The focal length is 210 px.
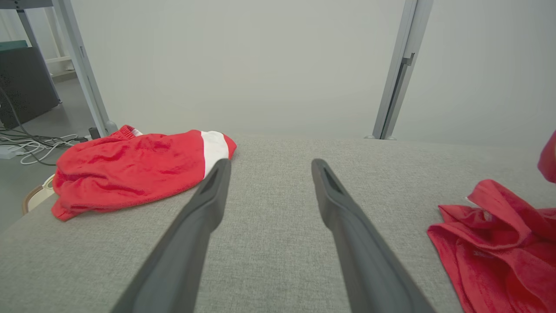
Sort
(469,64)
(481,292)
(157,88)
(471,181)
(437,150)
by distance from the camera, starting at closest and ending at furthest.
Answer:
(481,292) → (471,181) → (437,150) → (469,64) → (157,88)

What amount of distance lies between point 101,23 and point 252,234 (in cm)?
82.2

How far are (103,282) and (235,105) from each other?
611 millimetres

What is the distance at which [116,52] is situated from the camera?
0.670 metres

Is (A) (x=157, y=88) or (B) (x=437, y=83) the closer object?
(B) (x=437, y=83)

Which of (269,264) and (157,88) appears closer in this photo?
(269,264)

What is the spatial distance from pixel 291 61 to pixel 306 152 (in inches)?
15.15

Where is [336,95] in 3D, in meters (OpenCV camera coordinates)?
(0.186, -0.178, 0.672)

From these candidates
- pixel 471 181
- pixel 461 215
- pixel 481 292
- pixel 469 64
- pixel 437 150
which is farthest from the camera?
pixel 469 64

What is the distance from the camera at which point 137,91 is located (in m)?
0.735

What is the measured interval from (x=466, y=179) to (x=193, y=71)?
0.726 metres

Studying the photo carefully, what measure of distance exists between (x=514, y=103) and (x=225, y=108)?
0.923m

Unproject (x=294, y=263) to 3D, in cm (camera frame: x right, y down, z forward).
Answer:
(1.5, 10.1, 19.2)

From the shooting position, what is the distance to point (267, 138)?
41.7 cm

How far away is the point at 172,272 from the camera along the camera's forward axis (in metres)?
0.059

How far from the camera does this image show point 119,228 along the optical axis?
0.227 m

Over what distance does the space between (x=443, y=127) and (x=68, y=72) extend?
3.639 meters

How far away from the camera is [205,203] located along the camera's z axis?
0.078 metres

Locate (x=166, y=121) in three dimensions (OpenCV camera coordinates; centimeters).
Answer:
(-41.5, -11.4, 78.4)

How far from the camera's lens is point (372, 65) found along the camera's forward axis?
2.018ft

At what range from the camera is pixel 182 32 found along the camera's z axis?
62.3 centimetres

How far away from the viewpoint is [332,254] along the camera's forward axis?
19.8 centimetres

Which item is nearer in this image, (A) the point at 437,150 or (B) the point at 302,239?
(B) the point at 302,239
